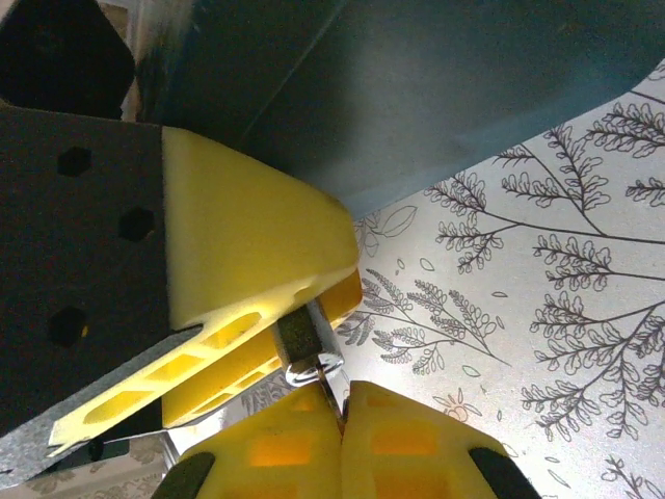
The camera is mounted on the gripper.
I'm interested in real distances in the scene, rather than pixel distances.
Could you work out the distance between the spot at pixel (114, 285) and the spot at pixel (254, 285)?
The distance is about 2.1 cm.

Give me the depth of the spot at pixel (211, 375).
10.4 cm, roughly.

Length of the straight line joining the spot at pixel (290, 419) and the spot at pixel (543, 350)?
About 7.1 cm, straight-line.

Of the spot at pixel (543, 350) and the spot at pixel (254, 285), which sits deeper in the scene?
The farther one is the spot at pixel (543, 350).

What depth does the camera see the spot at pixel (260, 320) at?
Maybe 7.5 cm.

What distance is the spot at pixel (290, 419) from the camera at?
Its depth is about 7.4 cm.

Which is farther from the spot the photo was taken from, the spot at pixel (285, 158) or the spot at pixel (114, 285)?
I think the spot at pixel (285, 158).

Taking depth into account, what's the distance between the spot at pixel (285, 158) and the spot at pixel (211, 375)?
Roughly 5.9 cm in a straight line.

